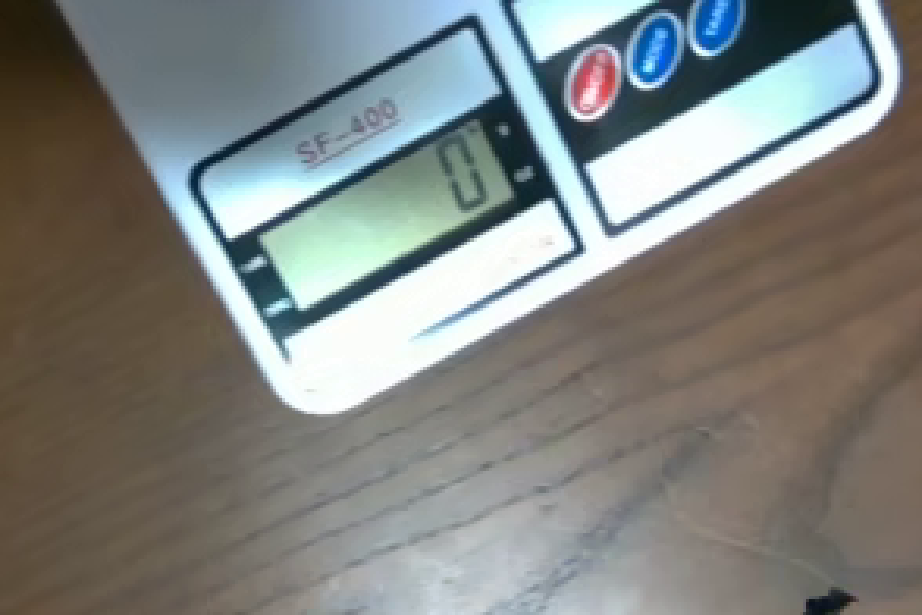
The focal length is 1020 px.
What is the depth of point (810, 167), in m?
0.23
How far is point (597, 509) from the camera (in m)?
0.24
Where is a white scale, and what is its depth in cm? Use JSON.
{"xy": [478, 23], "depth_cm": 20.6}
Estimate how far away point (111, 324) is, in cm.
23.2
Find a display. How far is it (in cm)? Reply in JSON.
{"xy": [443, 189], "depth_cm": 21.3}
